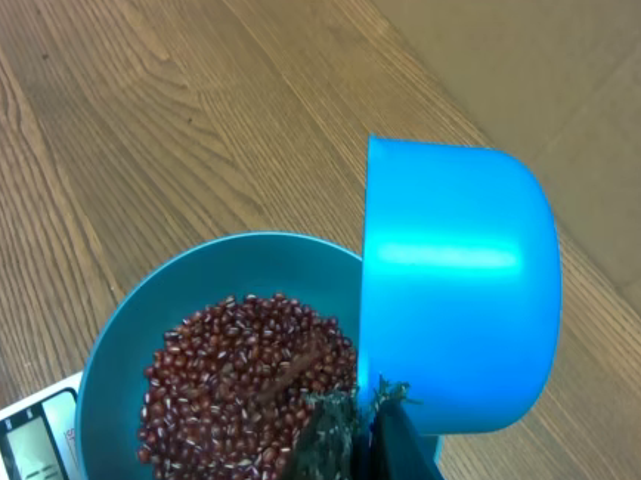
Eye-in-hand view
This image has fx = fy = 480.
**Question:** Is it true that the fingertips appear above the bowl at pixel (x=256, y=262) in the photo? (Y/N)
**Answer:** N

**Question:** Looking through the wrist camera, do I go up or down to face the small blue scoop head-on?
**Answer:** Up

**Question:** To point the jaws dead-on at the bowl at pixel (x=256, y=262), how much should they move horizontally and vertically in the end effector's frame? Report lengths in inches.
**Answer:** 2.7 inches left, 2.1 inches down

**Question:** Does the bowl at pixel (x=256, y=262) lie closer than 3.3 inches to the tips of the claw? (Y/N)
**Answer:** N

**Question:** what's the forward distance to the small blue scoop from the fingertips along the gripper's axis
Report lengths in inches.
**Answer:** 0.5 inches

